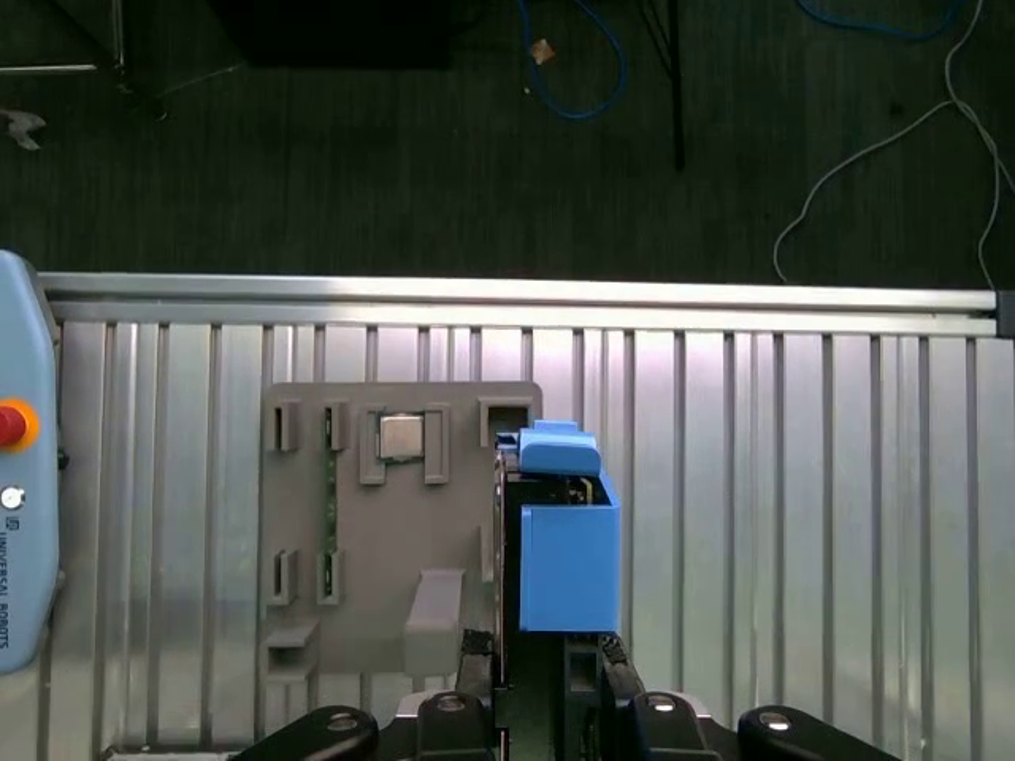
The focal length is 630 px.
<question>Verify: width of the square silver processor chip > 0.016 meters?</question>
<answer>yes</answer>
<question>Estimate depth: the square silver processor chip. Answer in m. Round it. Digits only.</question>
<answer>0.46</answer>
